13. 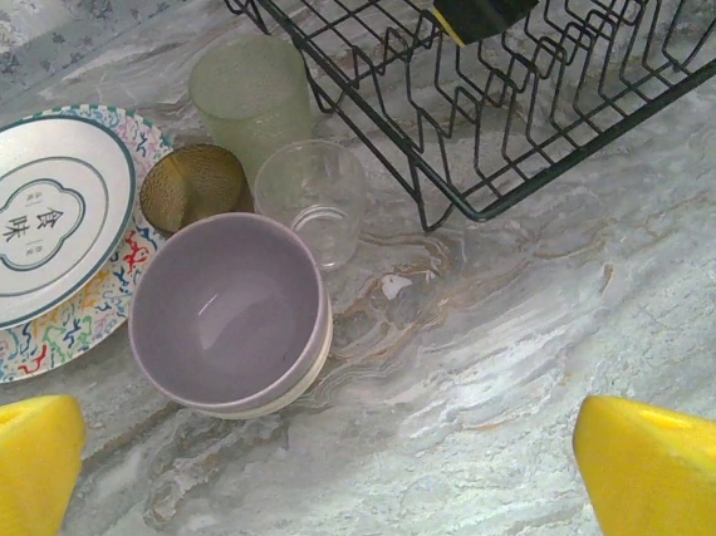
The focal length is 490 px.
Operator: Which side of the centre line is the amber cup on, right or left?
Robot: left
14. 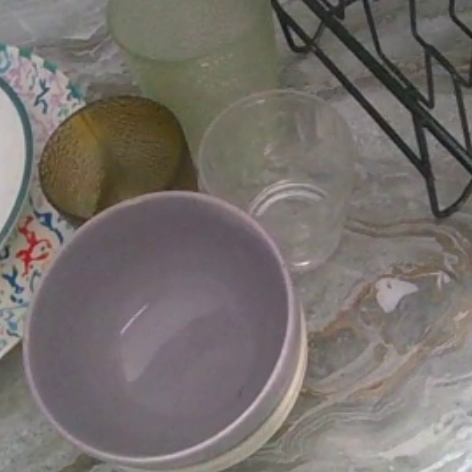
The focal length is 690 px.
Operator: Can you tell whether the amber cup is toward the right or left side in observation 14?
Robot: left
